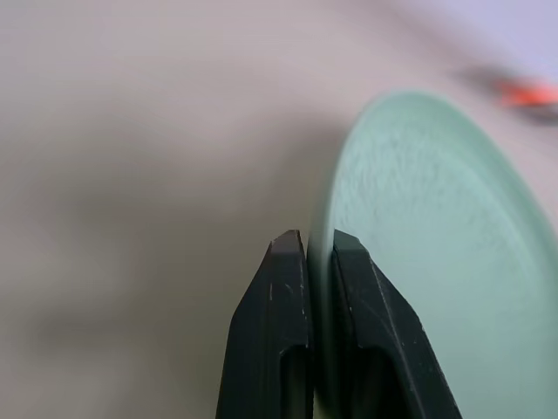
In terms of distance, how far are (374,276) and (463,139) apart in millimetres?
147

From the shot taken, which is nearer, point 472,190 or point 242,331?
point 242,331

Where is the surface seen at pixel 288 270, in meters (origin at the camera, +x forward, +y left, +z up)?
(0.072, -0.002, -0.012)

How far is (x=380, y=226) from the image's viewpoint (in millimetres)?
139

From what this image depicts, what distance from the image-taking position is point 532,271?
19.9 centimetres

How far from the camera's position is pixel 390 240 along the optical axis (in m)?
0.140

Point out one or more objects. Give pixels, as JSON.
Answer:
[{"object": "round mint-green matt plastic plate", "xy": [437, 262]}]

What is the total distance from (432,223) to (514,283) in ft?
0.241

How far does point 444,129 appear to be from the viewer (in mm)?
175

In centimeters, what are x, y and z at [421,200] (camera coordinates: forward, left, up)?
(16.0, -6.6, 0.5)

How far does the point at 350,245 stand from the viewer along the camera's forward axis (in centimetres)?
8.1

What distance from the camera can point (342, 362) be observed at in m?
0.066

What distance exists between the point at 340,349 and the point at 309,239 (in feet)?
0.115

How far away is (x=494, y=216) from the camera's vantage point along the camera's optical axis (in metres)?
0.194

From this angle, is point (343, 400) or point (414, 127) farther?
point (414, 127)

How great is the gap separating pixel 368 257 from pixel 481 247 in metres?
0.137

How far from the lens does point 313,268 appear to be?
0.265ft

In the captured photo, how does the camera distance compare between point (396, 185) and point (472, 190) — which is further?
point (472, 190)
